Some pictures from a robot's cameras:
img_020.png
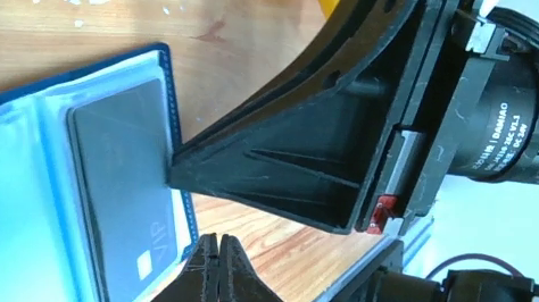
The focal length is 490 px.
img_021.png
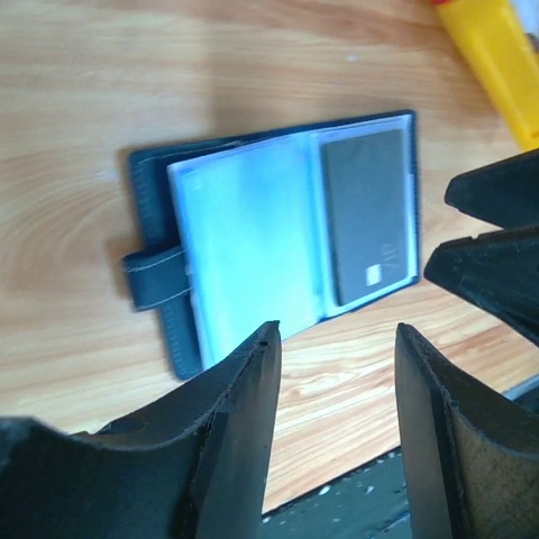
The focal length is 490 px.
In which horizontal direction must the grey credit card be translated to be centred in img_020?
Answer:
Right.
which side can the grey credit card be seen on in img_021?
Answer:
Right.
